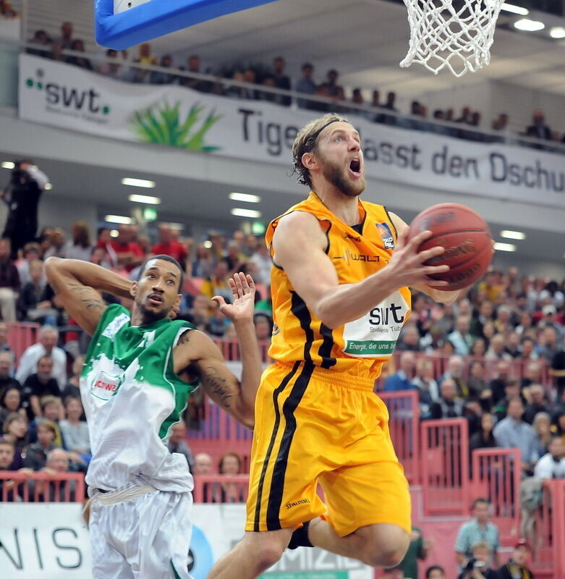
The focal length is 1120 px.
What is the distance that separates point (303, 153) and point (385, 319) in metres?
0.91

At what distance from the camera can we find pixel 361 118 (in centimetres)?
2245

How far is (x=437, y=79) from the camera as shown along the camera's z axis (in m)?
27.4

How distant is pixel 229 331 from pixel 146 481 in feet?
31.7

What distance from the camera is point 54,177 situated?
2106 centimetres

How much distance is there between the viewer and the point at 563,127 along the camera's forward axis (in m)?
29.6

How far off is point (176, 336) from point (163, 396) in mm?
359

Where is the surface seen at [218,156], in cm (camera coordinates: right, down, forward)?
(-121, -253, 2125)

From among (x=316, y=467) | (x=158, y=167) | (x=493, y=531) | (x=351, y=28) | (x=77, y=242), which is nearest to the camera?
(x=316, y=467)

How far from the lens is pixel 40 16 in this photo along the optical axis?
22969 millimetres

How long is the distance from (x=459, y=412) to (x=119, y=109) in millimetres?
8309

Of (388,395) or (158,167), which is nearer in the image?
(388,395)

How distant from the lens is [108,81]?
62.9 feet

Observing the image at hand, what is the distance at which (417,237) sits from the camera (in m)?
4.13

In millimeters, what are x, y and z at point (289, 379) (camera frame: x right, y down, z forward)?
(34, 419, 5188)

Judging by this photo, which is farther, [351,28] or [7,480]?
[351,28]

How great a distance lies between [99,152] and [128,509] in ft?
48.5

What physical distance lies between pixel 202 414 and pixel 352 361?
910 centimetres

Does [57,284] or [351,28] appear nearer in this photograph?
[57,284]

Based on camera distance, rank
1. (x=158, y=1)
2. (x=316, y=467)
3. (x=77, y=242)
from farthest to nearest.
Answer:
(x=77, y=242), (x=158, y=1), (x=316, y=467)

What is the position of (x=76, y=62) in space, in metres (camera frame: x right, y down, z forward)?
(-3.52, -3.88, 19.08)

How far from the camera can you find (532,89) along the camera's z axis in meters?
29.0

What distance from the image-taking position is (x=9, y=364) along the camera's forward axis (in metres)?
11.7
